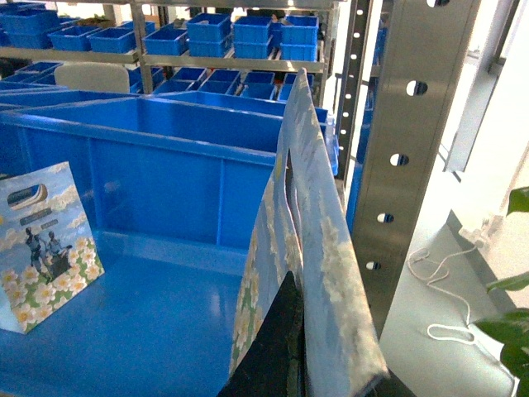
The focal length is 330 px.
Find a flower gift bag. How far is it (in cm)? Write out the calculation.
Location: (50, 260)
Opposite edges: (52, 166), (52, 313)
Span in the image = 313 − 166 = 147 px
Physical span ≈ 16.7 cm
Distance = focal length × physical span ÷ span in the image = 330 × 16.7 ÷ 147 = 37.5 cm
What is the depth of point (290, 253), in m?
0.122
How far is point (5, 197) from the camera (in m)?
0.327
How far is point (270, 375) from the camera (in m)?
0.062
